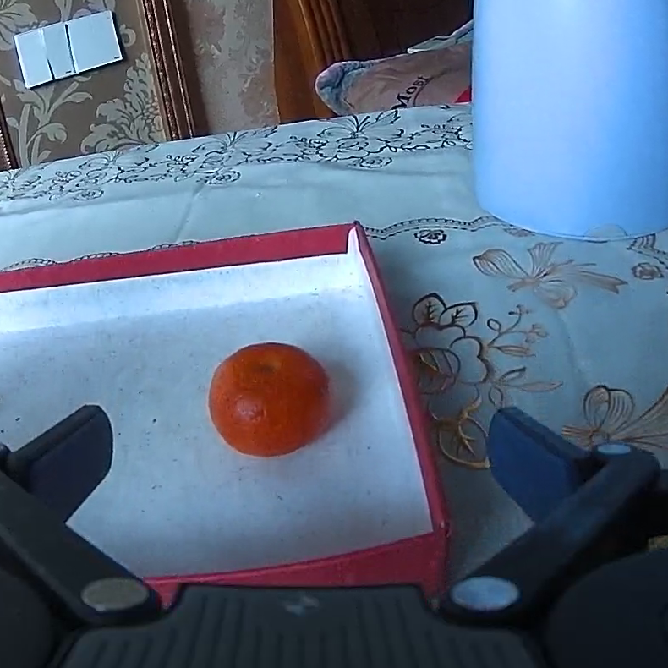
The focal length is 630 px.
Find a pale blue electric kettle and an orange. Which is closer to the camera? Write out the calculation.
Pale blue electric kettle: pixel (594, 96), depth ≈ 30.8 cm
Orange: pixel (269, 405), depth ≈ 20.8 cm
Depths: 20.8 < 30.8
Answer: orange
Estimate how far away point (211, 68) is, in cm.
117.1
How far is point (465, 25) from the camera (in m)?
1.398
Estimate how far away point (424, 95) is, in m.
1.014
